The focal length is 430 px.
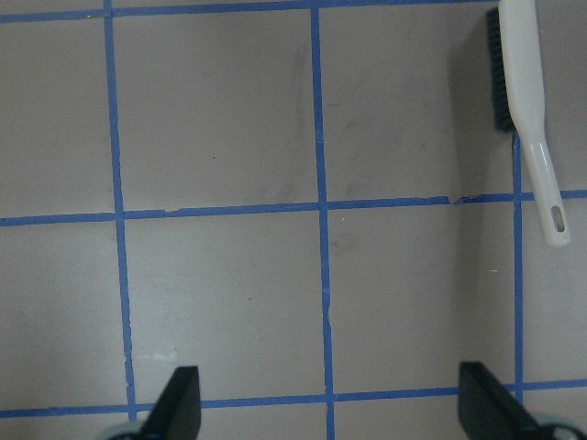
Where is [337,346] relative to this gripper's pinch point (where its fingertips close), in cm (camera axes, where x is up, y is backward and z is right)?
(-9.6, -36.3, 4.1)

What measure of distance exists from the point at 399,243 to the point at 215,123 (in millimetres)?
263

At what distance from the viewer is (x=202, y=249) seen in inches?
20.21

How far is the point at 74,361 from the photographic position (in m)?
0.519

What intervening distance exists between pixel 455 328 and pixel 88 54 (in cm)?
54.9

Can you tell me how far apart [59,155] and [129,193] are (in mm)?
94

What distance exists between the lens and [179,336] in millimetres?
519

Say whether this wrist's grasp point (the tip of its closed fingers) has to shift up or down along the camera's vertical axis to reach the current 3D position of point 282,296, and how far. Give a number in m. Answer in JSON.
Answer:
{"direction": "down", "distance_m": 0.033}

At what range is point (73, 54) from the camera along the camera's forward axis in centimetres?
49.6

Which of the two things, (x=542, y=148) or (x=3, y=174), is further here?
(x=3, y=174)

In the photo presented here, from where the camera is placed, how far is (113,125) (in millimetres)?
502

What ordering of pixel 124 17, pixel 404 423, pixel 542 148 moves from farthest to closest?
pixel 404 423 → pixel 124 17 → pixel 542 148

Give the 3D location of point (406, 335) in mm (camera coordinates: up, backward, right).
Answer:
(-141, -524, 138)

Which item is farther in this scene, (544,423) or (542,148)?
(544,423)

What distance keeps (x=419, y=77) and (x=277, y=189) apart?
215 millimetres

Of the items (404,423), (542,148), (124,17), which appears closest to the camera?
(542,148)

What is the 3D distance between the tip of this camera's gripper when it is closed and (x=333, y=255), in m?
0.358

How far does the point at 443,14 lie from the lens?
50.1 cm

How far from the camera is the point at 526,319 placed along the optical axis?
20.69 inches

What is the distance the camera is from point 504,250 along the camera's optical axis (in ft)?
1.706

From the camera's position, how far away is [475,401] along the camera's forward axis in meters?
0.132

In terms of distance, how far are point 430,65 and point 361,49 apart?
0.084 meters

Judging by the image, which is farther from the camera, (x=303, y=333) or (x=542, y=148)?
(x=303, y=333)

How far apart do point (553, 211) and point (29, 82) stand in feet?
1.978

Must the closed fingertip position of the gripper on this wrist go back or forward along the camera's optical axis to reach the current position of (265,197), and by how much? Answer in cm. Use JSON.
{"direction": "forward", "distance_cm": 35.0}

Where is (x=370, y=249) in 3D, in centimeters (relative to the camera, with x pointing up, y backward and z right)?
(-3.4, -51.7, 9.1)

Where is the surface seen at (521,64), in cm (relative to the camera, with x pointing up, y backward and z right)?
(17.0, -45.9, 24.5)
